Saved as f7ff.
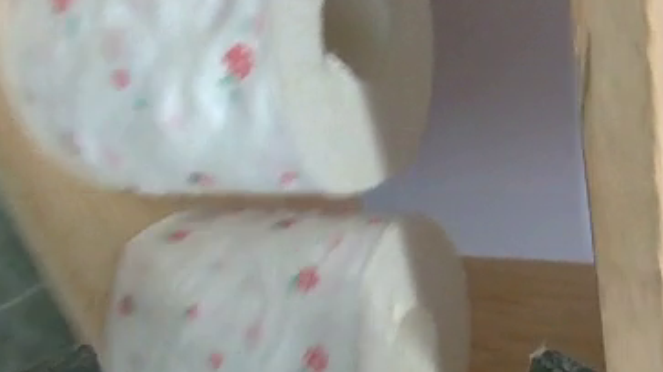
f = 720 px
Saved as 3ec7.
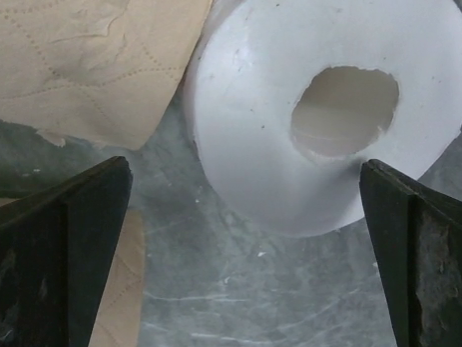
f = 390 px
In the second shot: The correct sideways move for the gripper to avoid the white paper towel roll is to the left.
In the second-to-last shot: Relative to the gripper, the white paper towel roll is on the left.
